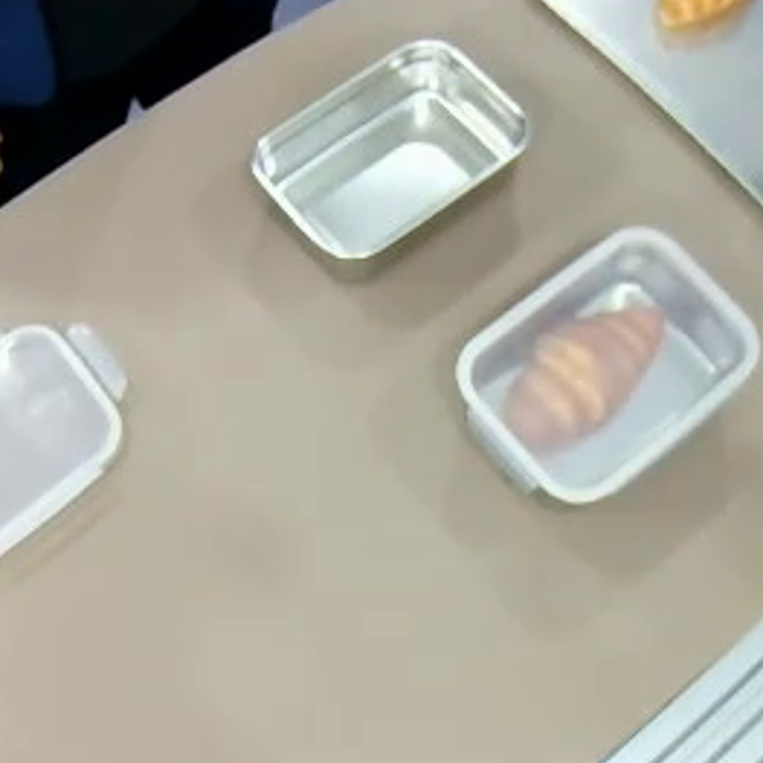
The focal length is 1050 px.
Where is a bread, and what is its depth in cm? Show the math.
Location: (584, 366)
Edge pixels: (546, 332), (619, 406)
Size in the image = √((619 − 546)² + (406 − 332)²) = 104 px
True size ≈ 7.1 cm
Distance from the camera = focal length × true size ÷ size in the image = 1050 × 7.1 ÷ 104 = 71.7 cm
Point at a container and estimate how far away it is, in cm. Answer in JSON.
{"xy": [706, 358], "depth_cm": 71.9}
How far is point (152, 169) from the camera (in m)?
0.78
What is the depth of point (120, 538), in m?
0.71
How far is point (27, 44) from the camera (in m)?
0.76
